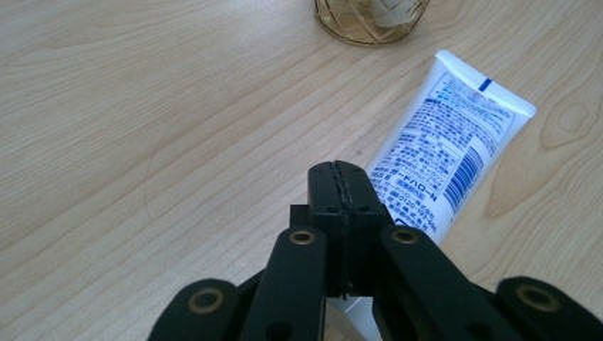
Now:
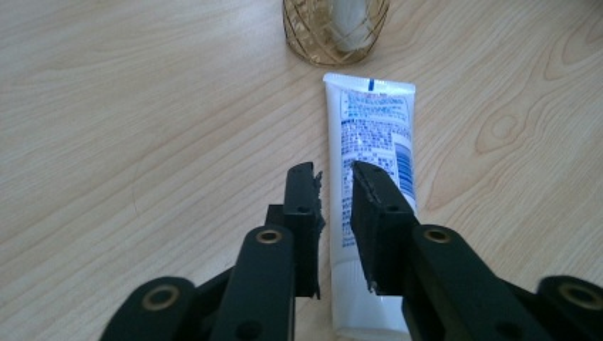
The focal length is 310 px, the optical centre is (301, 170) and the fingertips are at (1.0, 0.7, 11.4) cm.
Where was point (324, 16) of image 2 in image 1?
out of view
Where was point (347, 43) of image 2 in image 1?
[391, 17]
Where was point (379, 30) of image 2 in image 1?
[427, 1]
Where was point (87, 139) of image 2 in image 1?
[90, 131]
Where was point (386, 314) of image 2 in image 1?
out of view
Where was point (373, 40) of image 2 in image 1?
[419, 13]
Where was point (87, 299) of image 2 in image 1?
[95, 322]
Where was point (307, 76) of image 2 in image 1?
[342, 56]
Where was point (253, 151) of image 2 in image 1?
[283, 145]
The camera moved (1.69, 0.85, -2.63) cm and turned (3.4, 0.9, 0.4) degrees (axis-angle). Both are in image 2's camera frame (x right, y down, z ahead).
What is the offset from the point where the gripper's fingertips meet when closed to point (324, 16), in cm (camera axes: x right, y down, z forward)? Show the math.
In image 1: out of view, so can't triangulate
Depth by eye ≈ 19.3 cm
Right of the camera = (x − centre x) × depth ÷ focal length = (324 − 301) × 19.3 ÷ 310 = 1.4 cm
Down from the camera = (y − centre y) × depth ÷ focal length = (16 − 170) × 19.3 ÷ 310 = -9.6 cm
Offset = (right, down, depth) − fingertips = (1.4, -9.6, 19.3) − (1.0, 0.7, 11.4) = (0.4, -10.3, 7.9) cm
Between the fingers? no
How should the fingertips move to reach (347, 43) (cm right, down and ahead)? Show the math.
In image 1: (391, 17)
Lens distortion: small
With the camera's turn undone = (391, 17) rotated by (-3.4, -0.9, -0.4) degrees = (382, 39)
Parallax in x = 382 − 347 = 35 px
Pixels from centre = 382 − 301 = 81 px
Depth = (focal length × move right − pixels from centre × move ahead) ÷ parallax = (310 × 1.69 − 81 × (-2.63)) ÷ 35 = (523.9 − (-213.03)) ÷ 35 = 736.93 ÷ 35 = 21.1 cm
Right of the camera = (x − centre x) × depth ÷ focal length = (347 − 301) × 21.1 ÷ 310 = 3.1 cm
Down from the camera = (y − centre y) × depth ÷ focal length = (43 − 170) × 21.1 ÷ 310 = -8.6 cm
Offset = (right, down, depth) − fingertips = (3.1, -8.6, 21.1) − (1.0, 0.7, 11.4) = (2.1, -9.3, 9.7) cm
Between the fingers? no
